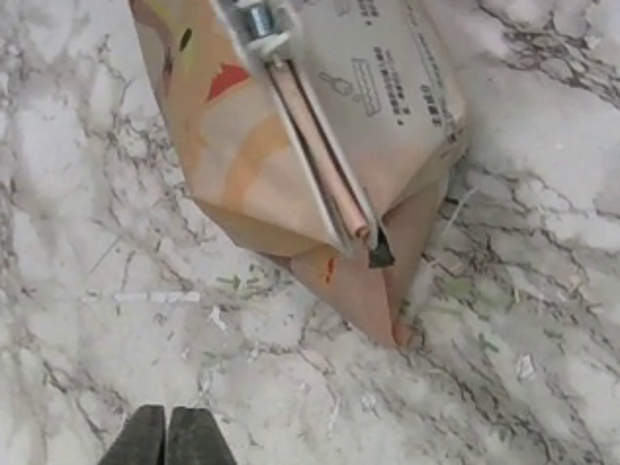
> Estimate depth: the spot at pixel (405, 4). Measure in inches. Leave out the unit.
11.8
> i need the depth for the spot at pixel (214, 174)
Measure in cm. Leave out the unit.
29.9
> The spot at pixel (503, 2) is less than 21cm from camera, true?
no
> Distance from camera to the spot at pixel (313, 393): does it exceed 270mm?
yes
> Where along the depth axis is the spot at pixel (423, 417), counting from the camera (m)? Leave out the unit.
0.332
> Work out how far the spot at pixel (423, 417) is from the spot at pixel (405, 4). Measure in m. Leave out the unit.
0.165
